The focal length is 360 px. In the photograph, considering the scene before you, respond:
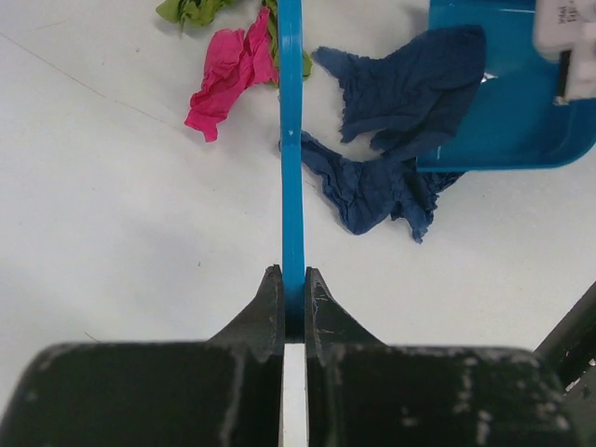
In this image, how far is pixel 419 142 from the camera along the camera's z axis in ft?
0.893

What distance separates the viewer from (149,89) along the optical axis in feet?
0.977

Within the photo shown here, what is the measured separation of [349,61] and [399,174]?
0.096 meters

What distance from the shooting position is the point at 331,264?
307mm

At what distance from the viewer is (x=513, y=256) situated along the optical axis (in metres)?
0.298

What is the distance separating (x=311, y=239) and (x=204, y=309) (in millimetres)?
113

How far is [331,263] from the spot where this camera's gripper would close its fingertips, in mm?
161

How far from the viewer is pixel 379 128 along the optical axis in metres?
0.287

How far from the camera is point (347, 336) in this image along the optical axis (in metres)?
0.080

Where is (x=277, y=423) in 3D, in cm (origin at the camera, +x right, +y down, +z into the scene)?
(-0.4, 3.6, 6.7)

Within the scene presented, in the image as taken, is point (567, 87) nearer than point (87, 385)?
No

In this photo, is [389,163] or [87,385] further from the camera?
[389,163]

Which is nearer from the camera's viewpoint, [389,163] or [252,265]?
[389,163]

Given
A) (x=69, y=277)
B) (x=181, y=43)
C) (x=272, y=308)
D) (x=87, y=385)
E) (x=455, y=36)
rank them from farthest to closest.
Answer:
1. (x=69, y=277)
2. (x=181, y=43)
3. (x=455, y=36)
4. (x=272, y=308)
5. (x=87, y=385)

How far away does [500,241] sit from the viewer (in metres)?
0.297

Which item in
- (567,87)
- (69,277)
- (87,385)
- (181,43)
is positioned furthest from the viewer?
(69,277)

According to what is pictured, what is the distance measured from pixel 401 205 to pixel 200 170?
0.167m

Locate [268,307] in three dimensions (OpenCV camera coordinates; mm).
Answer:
(-9, 22, 99)

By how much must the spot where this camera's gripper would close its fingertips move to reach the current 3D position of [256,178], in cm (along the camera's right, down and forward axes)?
(-3.5, -5.8, 15.2)

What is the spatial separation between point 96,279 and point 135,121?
0.143 m

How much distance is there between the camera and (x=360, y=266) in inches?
12.06

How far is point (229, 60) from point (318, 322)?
0.834ft

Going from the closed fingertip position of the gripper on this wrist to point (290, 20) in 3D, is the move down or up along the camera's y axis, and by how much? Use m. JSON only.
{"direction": "up", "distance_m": 0.089}

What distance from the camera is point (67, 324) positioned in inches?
12.95

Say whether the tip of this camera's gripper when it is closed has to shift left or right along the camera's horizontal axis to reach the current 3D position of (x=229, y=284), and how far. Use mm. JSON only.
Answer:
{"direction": "left", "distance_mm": 60}

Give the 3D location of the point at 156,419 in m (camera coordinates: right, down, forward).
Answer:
(-0.012, 0.017, 0.031)

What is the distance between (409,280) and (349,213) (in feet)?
0.251
